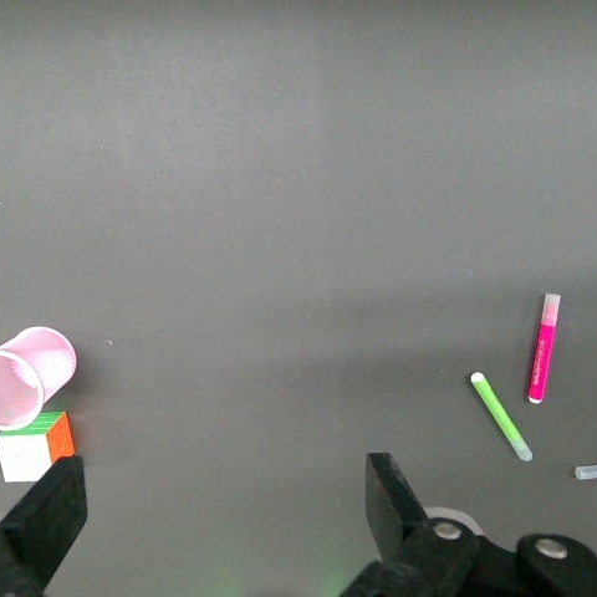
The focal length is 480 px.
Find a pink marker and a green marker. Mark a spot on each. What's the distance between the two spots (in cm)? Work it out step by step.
Pink marker: pixel (545, 342), depth ≈ 54.9 cm
Green marker: pixel (479, 379), depth ≈ 56.2 cm
Difference across the image ≈ 8.3 cm
Depth difference = 56.2 − 54.9 = 1.3 cm
Distance = √(difference across the image² + depth difference²) = √(8.3² + 1.3²) = 8.4 cm
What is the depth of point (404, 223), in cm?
53.3
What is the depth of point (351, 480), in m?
0.612
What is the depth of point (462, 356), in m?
0.567
